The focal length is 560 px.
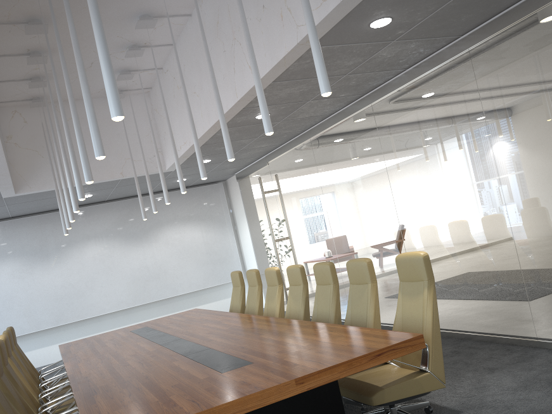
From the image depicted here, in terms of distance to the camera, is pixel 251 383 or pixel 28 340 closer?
pixel 251 383

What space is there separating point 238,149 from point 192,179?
2947 mm

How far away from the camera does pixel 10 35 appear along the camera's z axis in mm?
7134

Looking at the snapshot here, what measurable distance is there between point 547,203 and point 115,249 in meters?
9.83

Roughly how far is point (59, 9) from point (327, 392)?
5456 millimetres

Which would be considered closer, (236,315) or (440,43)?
(440,43)

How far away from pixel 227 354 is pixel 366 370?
1.26 meters

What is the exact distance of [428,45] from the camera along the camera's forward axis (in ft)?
20.5

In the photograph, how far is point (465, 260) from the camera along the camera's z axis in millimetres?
6821

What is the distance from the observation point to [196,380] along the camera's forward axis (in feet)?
13.7

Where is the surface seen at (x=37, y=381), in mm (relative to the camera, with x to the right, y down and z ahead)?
(-3184, 2331, 7520)

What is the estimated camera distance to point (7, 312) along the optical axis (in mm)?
11971

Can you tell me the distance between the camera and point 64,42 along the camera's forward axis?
7.69 meters

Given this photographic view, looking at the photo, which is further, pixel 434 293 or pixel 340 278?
pixel 340 278

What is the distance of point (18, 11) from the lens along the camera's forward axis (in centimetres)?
658

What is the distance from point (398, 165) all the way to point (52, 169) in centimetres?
576

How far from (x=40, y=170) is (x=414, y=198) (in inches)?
251

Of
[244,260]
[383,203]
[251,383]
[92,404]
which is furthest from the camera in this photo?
[244,260]

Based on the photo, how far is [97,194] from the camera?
38.9 feet

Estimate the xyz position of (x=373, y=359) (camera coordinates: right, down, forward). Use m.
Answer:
(0.67, 1.04, 3.80)

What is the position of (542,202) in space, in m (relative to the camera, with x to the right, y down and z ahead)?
(2.70, -0.04, 5.65)

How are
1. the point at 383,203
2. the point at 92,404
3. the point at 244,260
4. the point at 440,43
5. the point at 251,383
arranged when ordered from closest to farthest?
the point at 251,383
the point at 92,404
the point at 440,43
the point at 383,203
the point at 244,260

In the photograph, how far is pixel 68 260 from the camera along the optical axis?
12.6 m
